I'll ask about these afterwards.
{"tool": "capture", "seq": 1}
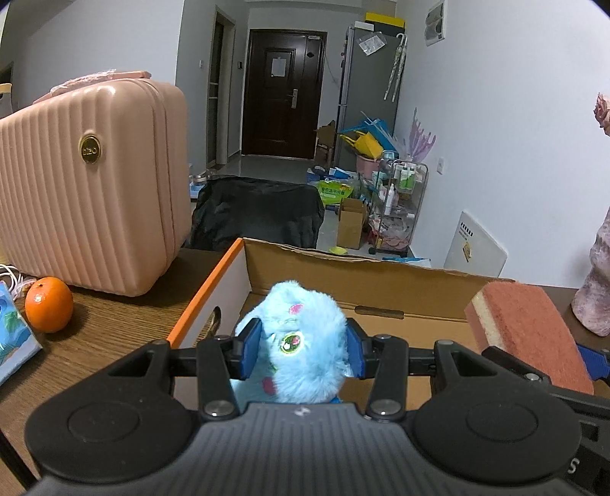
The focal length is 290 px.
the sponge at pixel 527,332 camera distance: 0.12 m.
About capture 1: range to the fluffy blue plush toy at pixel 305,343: 0.13 m.
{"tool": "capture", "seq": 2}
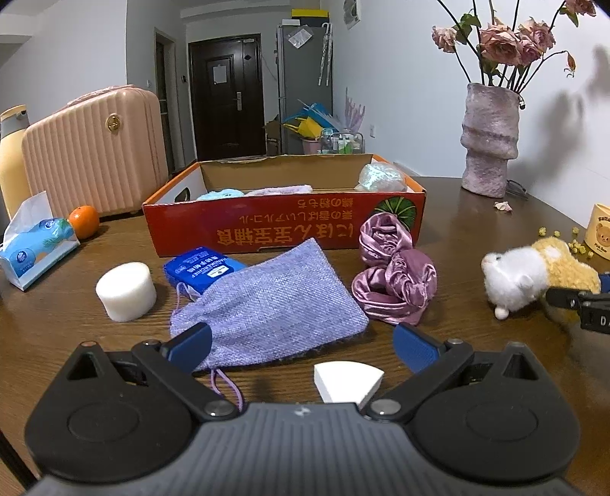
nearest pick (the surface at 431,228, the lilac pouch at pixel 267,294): The lilac pouch at pixel 267,294.
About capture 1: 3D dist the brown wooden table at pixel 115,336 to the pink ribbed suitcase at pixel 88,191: 0.15 m.
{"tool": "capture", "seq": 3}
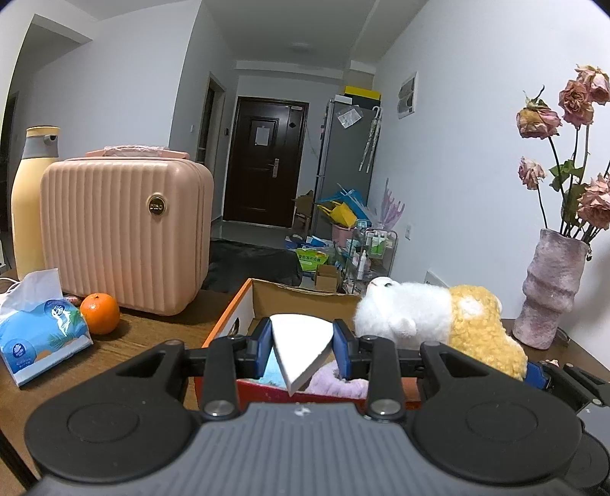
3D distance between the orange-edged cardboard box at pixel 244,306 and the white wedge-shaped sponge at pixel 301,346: 0.27 m.
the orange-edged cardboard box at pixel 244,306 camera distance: 0.39 m.
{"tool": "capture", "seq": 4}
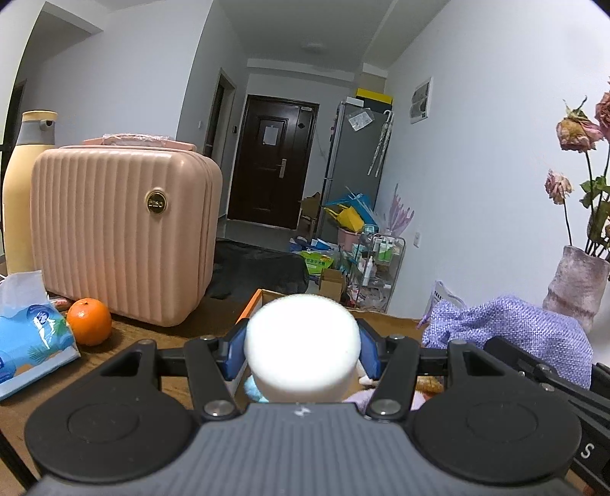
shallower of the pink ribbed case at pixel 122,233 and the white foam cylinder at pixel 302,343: The white foam cylinder.
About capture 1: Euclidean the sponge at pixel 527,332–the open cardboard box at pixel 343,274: 0.20 m.
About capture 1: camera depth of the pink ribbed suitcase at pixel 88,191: 0.21 m.
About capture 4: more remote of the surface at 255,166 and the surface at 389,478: The surface at 255,166.
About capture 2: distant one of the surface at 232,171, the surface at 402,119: The surface at 402,119.
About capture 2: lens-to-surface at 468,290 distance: 0.25 m.
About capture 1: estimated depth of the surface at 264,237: 1.09 m.
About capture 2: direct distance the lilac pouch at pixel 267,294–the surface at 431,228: 0.28 m.
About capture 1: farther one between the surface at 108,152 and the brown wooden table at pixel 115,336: The brown wooden table at pixel 115,336.
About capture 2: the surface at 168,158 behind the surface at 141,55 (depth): 1.26 m.
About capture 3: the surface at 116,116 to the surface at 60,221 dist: 2.63 m.
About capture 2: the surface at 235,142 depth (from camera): 4.39 m.
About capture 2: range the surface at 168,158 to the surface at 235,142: 1.40 m.
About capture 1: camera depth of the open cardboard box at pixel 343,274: 0.30 m.
